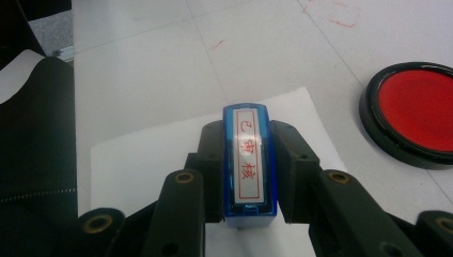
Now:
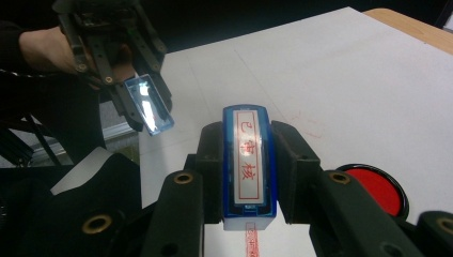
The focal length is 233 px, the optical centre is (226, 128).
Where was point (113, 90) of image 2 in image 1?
out of view
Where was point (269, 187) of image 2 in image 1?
on the gripper
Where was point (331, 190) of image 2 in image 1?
on the gripper
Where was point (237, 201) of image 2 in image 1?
moved
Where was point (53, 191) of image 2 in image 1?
out of view
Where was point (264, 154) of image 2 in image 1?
moved
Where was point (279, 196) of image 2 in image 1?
on the gripper
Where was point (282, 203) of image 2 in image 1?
on the gripper
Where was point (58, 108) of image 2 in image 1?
out of view
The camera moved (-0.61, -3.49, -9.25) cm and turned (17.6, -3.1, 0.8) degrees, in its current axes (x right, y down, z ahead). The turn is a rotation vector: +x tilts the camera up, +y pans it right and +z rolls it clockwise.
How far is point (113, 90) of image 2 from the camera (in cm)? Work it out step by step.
Same point in image 1: out of view, so can't triangulate
Estimated depth ≈ 19.5 cm
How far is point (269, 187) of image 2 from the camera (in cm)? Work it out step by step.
Same point in image 1: it moves with the camera, so can't triangulate
Estimated depth ≈ 8.3 cm
